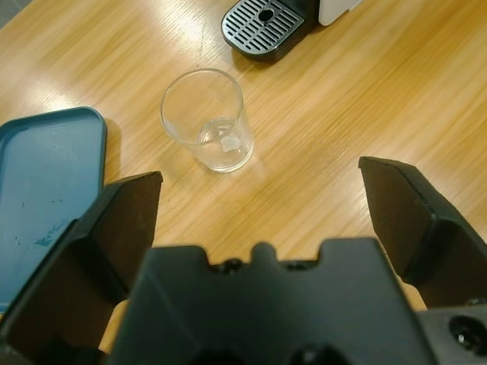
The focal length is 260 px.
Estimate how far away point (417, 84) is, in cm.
28.0
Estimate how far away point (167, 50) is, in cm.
33.8
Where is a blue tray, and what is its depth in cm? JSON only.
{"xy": [42, 178], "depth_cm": 31.4}
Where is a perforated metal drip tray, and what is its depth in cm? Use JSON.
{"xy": [259, 24], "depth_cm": 29.6}
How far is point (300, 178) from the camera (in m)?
0.274
